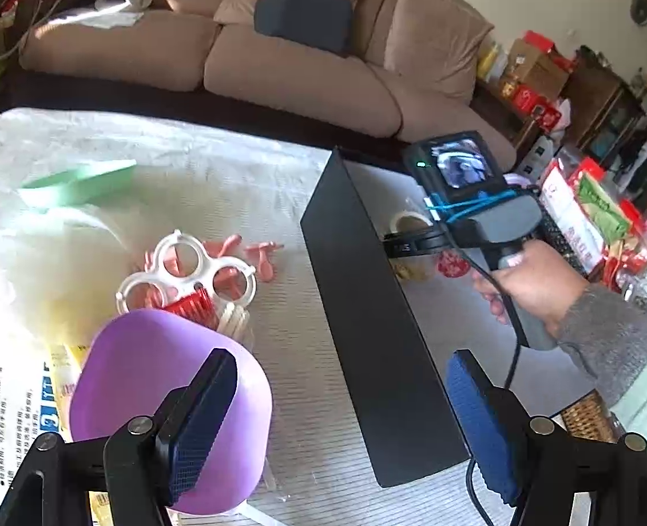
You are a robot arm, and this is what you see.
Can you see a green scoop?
Yes
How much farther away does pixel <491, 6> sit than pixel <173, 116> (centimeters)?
58.9
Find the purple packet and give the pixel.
Not in frame
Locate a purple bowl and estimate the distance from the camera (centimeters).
<142, 364>, 21.1 centimeters
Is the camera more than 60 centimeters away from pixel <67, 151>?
No
